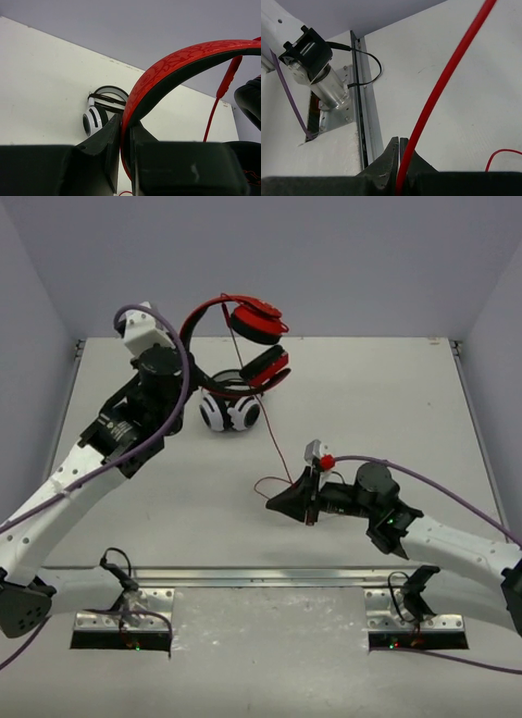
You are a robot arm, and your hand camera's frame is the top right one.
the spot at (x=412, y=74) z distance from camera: 0.468 m
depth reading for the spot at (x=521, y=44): 0.410 m
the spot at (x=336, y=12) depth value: 0.646 m
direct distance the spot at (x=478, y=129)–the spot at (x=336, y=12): 0.549 m
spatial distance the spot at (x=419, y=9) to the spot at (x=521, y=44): 0.365 m
